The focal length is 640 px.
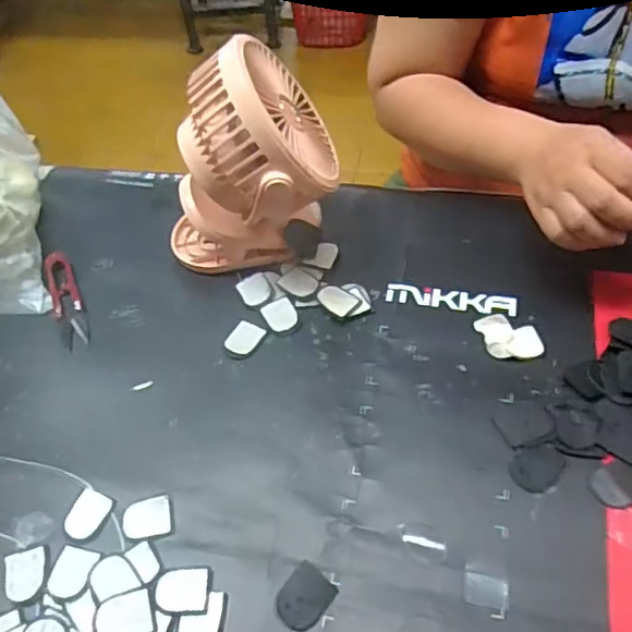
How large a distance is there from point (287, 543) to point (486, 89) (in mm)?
454

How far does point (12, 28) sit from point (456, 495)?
76.12 inches

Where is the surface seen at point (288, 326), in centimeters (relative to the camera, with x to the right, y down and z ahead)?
(-2.1, 0.8, 49.0)

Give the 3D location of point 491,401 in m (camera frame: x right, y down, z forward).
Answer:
(0.121, 0.059, 0.441)

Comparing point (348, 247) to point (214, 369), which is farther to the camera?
point (348, 247)

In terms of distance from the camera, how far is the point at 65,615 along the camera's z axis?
1.207ft

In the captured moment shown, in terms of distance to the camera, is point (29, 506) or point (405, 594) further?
point (29, 506)

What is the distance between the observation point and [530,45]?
54.4 centimetres

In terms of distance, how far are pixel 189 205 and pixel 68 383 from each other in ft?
0.53

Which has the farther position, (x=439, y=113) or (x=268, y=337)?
(x=439, y=113)

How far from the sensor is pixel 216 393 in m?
0.46

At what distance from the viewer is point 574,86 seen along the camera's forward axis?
21.60 inches

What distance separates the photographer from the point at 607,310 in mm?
479

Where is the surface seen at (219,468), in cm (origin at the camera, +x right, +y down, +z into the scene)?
(-6.4, 10.1, 42.6)

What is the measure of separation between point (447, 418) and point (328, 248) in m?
0.17

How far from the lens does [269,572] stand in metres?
0.38

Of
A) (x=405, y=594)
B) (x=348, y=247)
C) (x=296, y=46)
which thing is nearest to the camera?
(x=405, y=594)

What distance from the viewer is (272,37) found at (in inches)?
73.63

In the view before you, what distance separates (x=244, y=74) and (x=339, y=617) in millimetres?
336

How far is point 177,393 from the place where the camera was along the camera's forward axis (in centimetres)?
46.4

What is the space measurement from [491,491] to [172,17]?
2074mm

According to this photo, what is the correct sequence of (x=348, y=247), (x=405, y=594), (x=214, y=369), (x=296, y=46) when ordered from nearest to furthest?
(x=405, y=594), (x=214, y=369), (x=348, y=247), (x=296, y=46)

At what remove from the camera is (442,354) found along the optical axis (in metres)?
0.47
